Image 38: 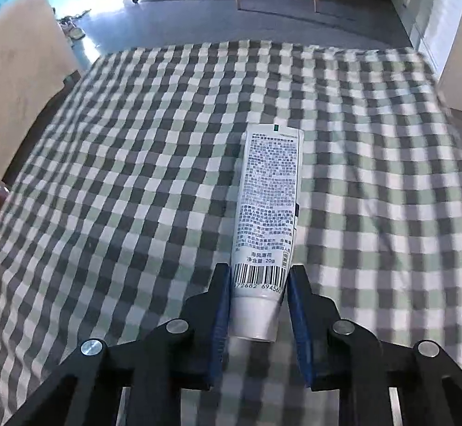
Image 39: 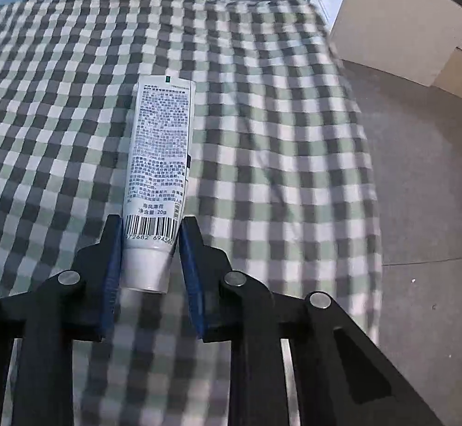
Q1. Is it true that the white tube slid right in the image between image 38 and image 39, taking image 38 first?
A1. no

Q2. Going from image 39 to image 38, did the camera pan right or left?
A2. left

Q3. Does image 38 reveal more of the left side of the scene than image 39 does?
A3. yes

